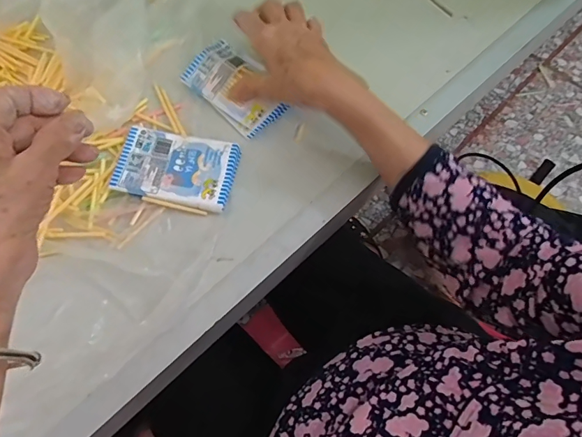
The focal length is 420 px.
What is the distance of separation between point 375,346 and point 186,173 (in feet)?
0.771

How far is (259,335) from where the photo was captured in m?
0.575

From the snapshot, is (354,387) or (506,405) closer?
(506,405)

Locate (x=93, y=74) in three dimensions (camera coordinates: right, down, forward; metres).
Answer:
(-0.193, -0.141, 0.411)

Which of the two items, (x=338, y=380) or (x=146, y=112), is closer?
(x=338, y=380)

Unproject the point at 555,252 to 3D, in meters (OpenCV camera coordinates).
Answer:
(0.189, 0.024, 0.301)

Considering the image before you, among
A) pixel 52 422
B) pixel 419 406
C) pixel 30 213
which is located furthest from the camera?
pixel 52 422

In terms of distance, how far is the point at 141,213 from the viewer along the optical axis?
1.237 feet

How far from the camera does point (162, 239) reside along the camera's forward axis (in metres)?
0.376

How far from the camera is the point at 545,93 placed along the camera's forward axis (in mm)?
1020

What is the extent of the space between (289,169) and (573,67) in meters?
0.999

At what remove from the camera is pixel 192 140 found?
0.404 m

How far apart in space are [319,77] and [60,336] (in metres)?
0.290

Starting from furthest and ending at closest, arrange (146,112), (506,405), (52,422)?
(146,112), (52,422), (506,405)

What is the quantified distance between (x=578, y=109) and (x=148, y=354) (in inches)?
42.89

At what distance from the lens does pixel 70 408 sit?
325 millimetres

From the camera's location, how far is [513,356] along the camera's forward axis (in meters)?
0.284

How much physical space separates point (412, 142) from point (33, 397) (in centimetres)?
35.3

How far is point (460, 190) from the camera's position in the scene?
1.095 feet

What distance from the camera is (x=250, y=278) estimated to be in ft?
1.200

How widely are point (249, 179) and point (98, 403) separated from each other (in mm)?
223

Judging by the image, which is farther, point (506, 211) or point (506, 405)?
point (506, 211)

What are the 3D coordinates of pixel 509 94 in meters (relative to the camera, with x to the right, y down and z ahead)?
(0.527, -0.299, 1.019)
